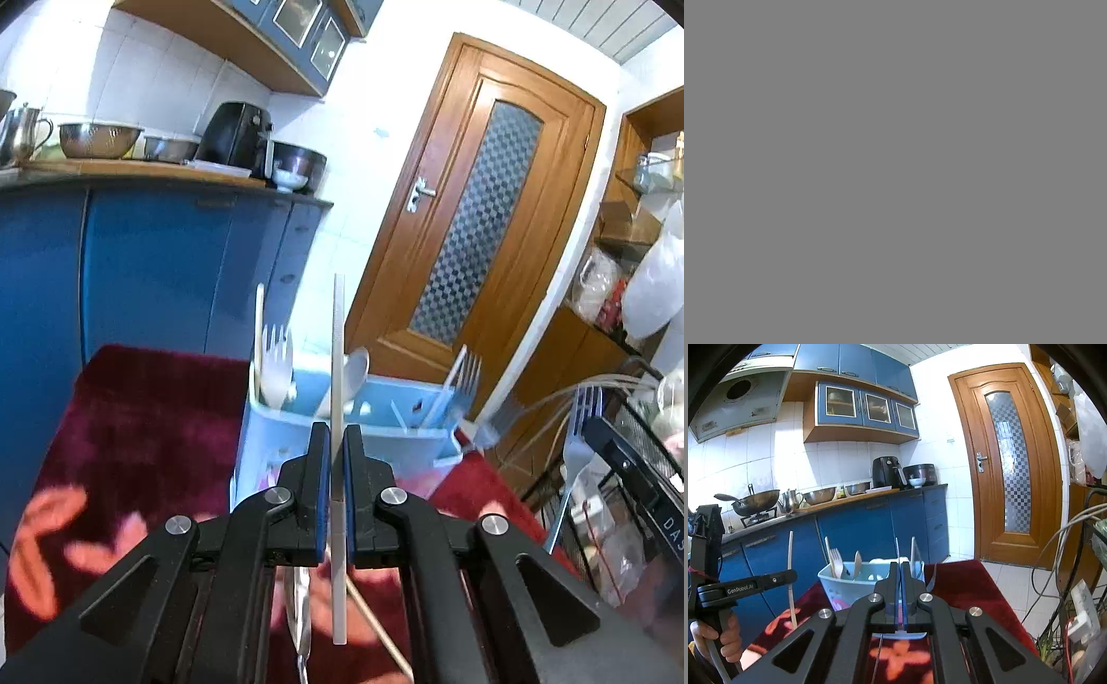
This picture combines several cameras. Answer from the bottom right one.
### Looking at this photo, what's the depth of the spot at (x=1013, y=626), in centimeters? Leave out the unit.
20.4

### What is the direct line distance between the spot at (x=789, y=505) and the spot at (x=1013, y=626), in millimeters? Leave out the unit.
1201

